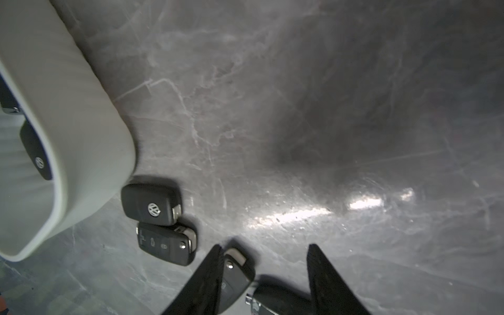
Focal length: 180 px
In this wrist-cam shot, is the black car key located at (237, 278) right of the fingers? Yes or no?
No.
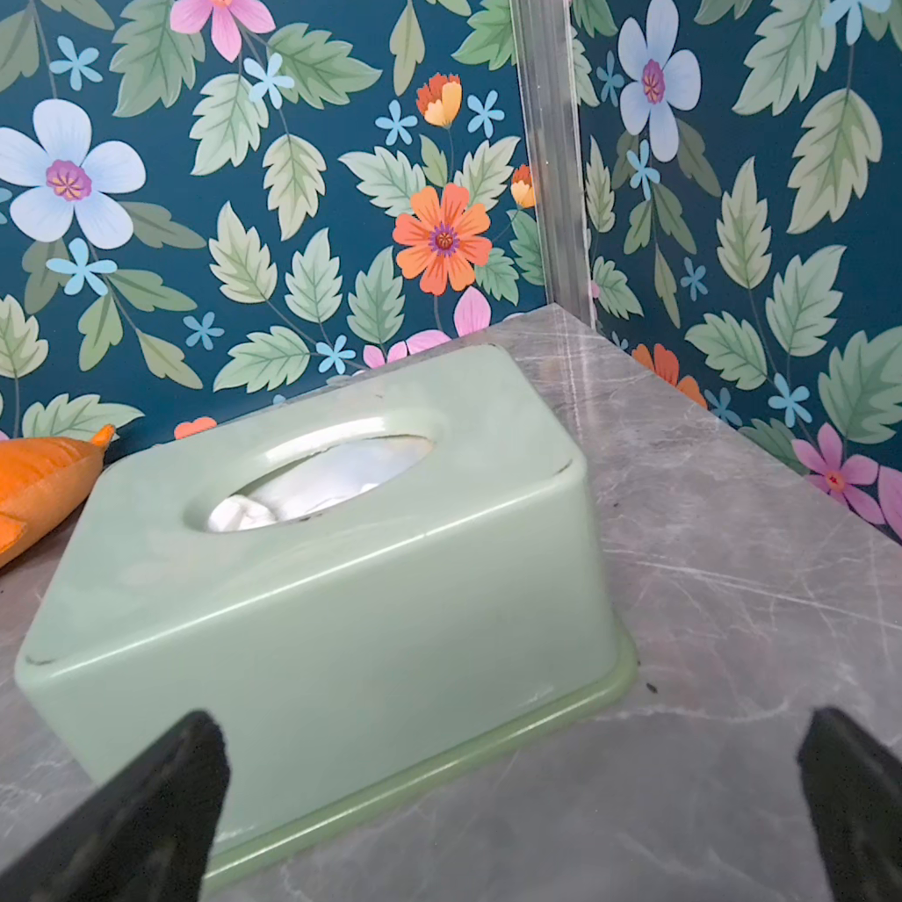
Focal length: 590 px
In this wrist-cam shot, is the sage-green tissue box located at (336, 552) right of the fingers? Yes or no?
No.
